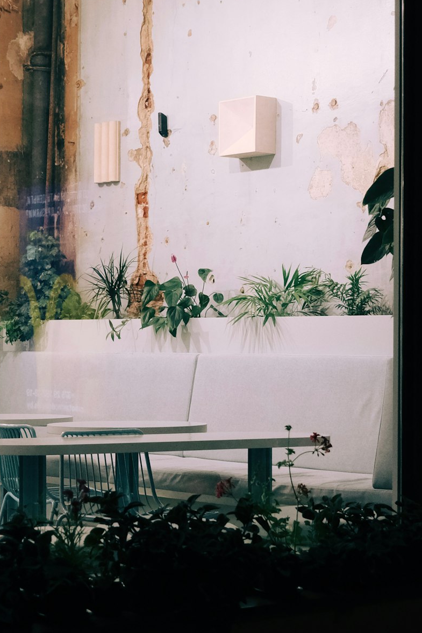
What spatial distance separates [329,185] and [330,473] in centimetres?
110

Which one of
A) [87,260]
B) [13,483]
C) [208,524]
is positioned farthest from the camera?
[87,260]

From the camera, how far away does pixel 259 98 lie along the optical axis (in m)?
3.30

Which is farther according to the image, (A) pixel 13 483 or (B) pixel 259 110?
(B) pixel 259 110

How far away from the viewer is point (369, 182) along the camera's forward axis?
320 centimetres

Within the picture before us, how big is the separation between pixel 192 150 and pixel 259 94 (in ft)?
1.00

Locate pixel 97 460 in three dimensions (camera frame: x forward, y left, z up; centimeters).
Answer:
(270, 33, -41)

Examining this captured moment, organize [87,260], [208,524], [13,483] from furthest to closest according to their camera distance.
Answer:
1. [87,260]
2. [13,483]
3. [208,524]

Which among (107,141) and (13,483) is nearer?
(13,483)

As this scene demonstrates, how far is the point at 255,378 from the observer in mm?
3046

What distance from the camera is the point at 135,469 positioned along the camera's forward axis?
273 cm

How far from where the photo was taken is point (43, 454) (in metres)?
2.64

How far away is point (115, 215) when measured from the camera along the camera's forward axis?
3108 mm

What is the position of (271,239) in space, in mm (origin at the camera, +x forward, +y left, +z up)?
(3432, -221, 280)

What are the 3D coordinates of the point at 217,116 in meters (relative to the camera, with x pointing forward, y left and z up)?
(3.34, -0.02, 0.71)

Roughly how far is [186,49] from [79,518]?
1.83m

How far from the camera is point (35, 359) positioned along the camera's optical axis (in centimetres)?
280

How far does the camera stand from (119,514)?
203 centimetres

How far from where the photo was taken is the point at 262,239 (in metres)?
3.44

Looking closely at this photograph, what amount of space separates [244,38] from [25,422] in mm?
1573

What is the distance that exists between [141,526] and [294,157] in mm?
1809

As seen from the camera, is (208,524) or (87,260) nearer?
(208,524)

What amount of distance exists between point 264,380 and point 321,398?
0.19 m
